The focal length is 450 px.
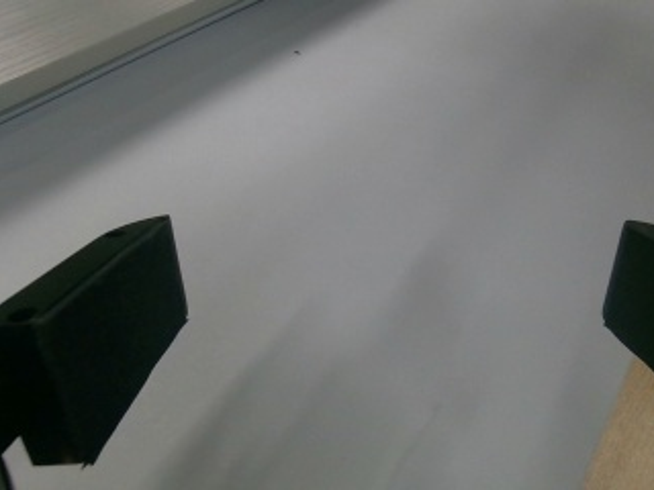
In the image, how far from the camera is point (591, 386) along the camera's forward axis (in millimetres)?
137

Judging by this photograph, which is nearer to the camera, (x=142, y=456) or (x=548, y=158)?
(x=142, y=456)

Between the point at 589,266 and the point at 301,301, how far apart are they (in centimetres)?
11.2

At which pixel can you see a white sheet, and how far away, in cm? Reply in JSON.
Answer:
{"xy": [391, 154], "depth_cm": 19.2}

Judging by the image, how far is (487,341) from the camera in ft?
0.474

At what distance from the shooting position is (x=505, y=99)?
0.722 feet

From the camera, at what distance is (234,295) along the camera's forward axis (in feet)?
0.491

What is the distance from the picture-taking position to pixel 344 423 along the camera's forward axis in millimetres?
128

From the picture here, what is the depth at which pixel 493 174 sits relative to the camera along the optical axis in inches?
7.44

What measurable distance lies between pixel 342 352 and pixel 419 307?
3.2cm

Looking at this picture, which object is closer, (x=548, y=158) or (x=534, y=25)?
(x=548, y=158)

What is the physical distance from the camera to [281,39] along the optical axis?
232 mm

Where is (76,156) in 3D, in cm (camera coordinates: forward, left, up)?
(17.9, 9.6, 3.4)

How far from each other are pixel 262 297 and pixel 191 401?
0.038 metres

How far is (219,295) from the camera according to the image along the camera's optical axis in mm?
150

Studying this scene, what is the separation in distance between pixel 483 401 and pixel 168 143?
6.03 inches

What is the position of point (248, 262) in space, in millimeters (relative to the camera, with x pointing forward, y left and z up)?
(157, 27, -6)

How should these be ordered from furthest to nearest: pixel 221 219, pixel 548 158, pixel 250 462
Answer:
1. pixel 548 158
2. pixel 221 219
3. pixel 250 462
